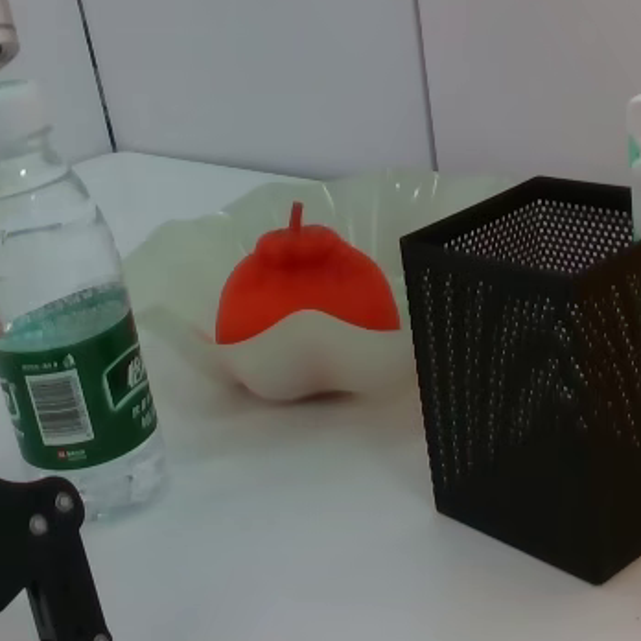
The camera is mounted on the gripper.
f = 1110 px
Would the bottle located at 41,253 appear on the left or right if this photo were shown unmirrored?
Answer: Left.
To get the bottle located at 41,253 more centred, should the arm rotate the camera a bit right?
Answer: No.
